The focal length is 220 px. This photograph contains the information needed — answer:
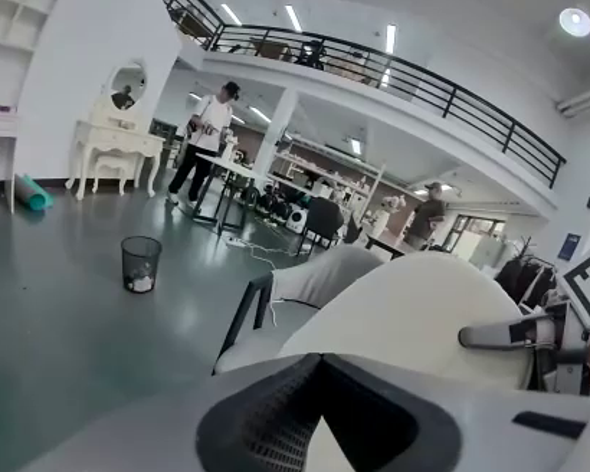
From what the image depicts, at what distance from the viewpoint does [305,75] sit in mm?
3412

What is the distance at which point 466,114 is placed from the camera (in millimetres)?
2842

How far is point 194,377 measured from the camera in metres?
0.813

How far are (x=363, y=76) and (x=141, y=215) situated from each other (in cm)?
416.1

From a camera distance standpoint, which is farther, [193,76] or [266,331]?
[193,76]

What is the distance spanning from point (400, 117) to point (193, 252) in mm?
3556

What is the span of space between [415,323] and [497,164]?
13.545 feet

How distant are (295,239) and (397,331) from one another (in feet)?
10.333

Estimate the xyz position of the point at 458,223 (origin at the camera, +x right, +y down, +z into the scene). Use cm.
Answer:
(466.2, -41.0, 524.2)

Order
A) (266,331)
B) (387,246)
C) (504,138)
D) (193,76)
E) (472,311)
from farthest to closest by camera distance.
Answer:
(193,76)
(504,138)
(387,246)
(266,331)
(472,311)

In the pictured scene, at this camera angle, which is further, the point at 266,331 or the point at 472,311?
the point at 266,331

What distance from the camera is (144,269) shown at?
1102mm

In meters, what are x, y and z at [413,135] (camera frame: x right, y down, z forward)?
(1.889, -1.661, 3.067)

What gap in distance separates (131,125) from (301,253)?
265.7 centimetres

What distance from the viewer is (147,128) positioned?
2511 mm

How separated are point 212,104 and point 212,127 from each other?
0.313 m

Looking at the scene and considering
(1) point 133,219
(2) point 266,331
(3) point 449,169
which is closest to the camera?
(2) point 266,331

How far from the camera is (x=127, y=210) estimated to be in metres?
1.982

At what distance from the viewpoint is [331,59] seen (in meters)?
3.621

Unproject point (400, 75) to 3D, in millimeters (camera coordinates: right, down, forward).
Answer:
(1824, -2939, 3165)

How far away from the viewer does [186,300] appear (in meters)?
1.261

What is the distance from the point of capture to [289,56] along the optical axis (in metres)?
3.909

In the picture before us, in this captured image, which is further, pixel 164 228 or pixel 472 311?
pixel 164 228
